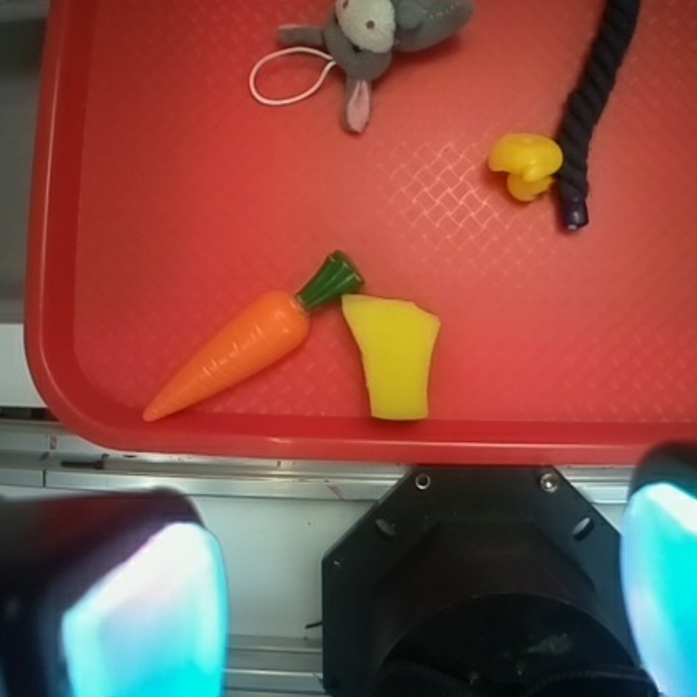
Question: Would the carrot have to move rightward in the picture to reach its centre?
Answer: yes

Question: Cutting a strip off one side of this photo to lose the yellow wedge sponge but keep the carrot, which side should I cut, left or right?
Answer: right

